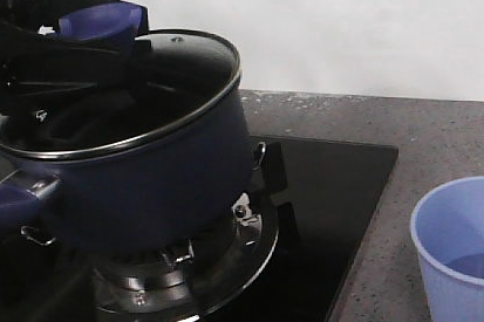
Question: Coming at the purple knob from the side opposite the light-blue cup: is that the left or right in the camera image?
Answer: left

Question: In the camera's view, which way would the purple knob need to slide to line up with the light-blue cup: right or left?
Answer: right

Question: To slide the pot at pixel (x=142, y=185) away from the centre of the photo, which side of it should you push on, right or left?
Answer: right

